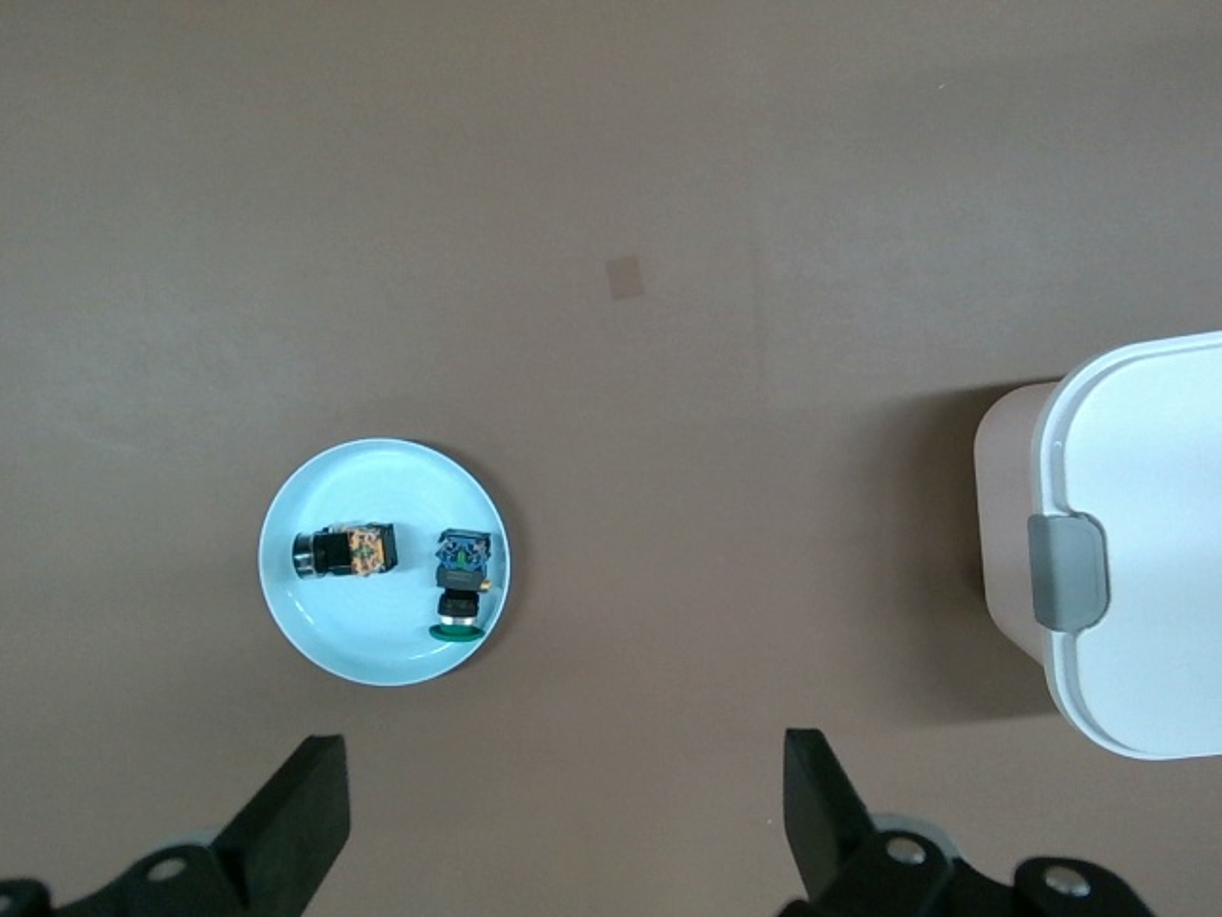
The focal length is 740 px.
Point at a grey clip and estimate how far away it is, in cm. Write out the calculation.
Pixel: (1068, 572)
Endpoints: (1065, 517), (1072, 635)
Size in pixels = sqrt((1072 - 1065)^2 + (635 - 517)^2) = 118 px
Real size ≈ 6.6 cm
Depth = focal length * real size / size in pixels = 740 * 6.6 / 118 = 41.4 cm
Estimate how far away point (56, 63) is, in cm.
53.4
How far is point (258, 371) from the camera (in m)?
0.552
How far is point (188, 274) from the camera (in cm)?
54.6
